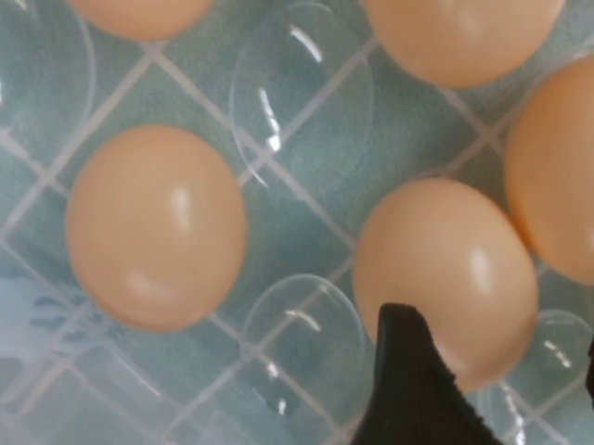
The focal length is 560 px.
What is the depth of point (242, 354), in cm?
18.6
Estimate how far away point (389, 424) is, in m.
0.069
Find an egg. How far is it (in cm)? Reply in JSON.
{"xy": [445, 277], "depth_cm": 12.8}
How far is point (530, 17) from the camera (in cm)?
11.3
